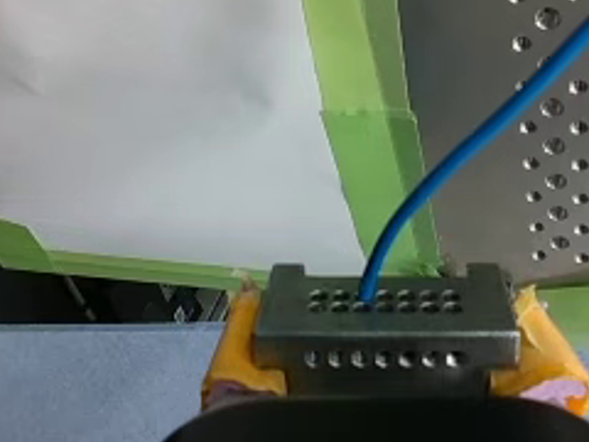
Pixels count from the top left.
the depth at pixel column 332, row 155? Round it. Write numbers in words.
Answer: Thirty-five centimetres.
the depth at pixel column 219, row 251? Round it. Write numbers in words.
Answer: Forty-five centimetres.
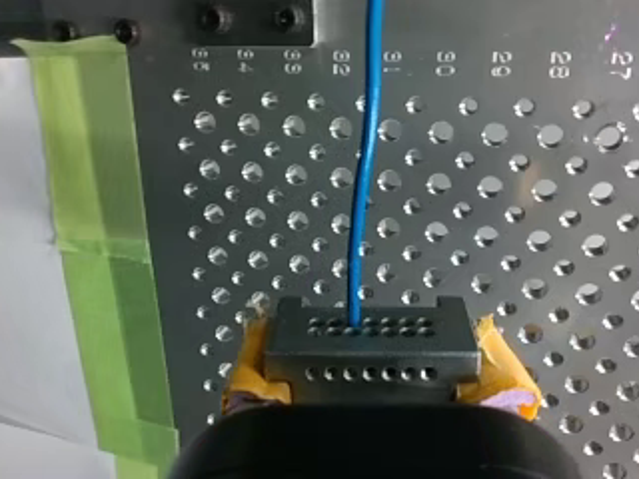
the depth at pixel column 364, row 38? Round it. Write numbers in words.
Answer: Twenty-three centimetres.
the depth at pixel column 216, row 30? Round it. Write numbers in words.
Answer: Twenty-four centimetres.
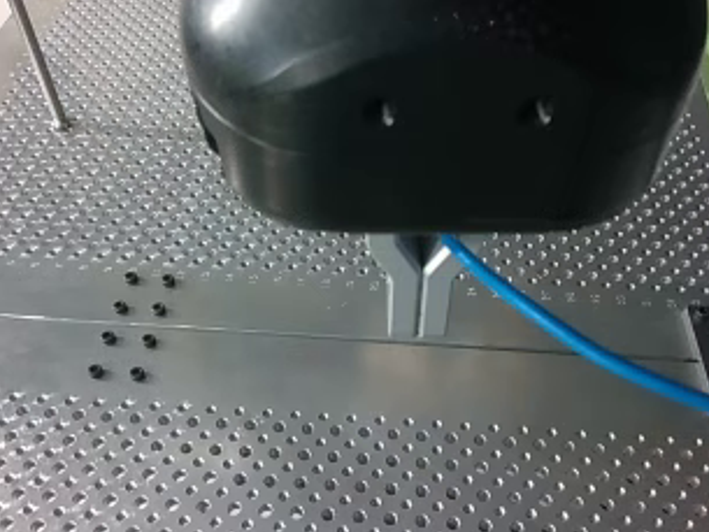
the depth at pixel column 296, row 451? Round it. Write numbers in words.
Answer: Forty-eight centimetres.
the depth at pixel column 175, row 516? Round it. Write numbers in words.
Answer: Forty-five centimetres.
